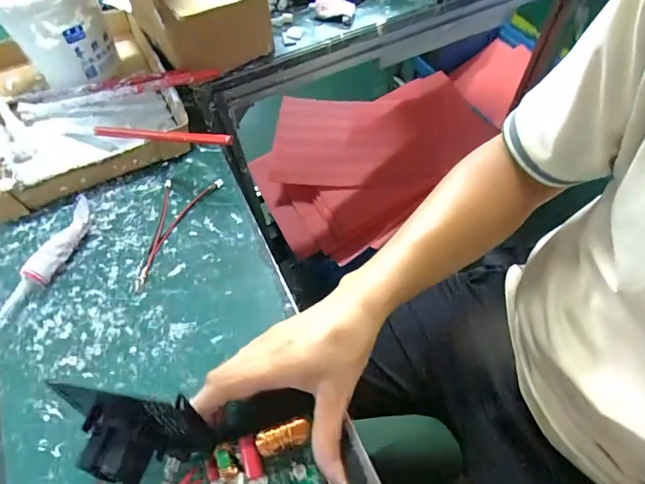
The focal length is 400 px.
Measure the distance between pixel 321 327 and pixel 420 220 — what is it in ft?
0.460

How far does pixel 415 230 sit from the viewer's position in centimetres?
35.3

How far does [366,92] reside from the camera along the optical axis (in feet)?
4.200

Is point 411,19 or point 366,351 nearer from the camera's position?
point 366,351

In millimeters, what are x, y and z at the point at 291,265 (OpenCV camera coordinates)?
(-97, 76, 1247)

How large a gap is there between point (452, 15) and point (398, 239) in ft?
1.530

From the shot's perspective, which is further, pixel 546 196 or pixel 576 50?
pixel 546 196

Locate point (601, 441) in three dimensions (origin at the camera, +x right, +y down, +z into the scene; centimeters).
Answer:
(25.2, 18.0, 36.2)

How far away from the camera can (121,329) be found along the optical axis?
360 millimetres

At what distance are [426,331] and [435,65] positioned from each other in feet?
3.588

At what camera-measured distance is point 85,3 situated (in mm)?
508

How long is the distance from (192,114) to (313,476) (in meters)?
0.420

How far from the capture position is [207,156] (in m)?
0.473

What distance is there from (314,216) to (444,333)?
56.9cm

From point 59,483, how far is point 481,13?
80.4 cm

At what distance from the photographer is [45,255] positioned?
1.247 feet

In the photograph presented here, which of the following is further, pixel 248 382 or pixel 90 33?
pixel 90 33

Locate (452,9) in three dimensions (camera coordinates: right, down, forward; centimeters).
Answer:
(19.8, -35.5, 61.5)

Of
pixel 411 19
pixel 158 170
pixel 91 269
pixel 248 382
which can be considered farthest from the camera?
pixel 411 19

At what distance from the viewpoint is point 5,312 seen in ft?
1.218

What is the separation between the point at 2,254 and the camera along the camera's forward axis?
0.414m

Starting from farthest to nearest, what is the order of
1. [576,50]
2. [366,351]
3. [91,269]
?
[91,269] → [576,50] → [366,351]

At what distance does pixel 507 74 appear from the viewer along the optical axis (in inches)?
52.28
